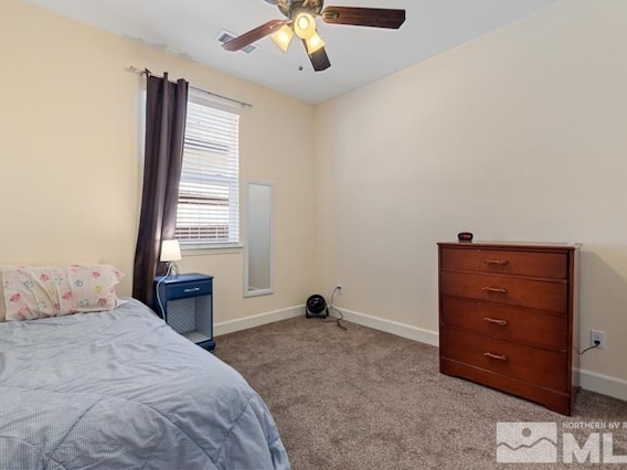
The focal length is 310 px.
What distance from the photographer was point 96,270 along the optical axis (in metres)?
2.32

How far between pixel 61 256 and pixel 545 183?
3.77m

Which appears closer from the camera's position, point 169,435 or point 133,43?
point 169,435

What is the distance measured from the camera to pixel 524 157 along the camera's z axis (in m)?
2.47

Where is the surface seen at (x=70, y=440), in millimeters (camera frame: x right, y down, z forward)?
(-657, 557, 850)

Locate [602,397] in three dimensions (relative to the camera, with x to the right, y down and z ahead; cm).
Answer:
(189, 107, 205)

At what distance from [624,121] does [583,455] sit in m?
2.02

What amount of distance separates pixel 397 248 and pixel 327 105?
6.94ft

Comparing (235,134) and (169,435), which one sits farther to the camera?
(235,134)

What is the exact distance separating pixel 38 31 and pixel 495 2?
341 centimetres

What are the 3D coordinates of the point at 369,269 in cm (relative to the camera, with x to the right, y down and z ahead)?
(65, 40, 363)

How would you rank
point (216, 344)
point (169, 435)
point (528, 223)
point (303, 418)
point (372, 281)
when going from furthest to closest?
point (372, 281) > point (216, 344) > point (528, 223) > point (303, 418) > point (169, 435)

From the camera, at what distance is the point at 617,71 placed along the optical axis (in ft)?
6.80

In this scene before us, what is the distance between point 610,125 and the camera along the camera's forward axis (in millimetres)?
2096

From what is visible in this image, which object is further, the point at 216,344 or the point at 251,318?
the point at 251,318

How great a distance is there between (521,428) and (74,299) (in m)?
2.86

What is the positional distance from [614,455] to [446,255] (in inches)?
52.8

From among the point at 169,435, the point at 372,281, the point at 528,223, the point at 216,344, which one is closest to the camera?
the point at 169,435

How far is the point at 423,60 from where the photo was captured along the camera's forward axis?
3073 mm

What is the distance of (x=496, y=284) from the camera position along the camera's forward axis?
2.14 m

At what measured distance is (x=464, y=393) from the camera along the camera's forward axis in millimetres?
2122

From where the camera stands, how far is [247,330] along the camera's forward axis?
348 cm

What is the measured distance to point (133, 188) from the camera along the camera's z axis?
2.83 m
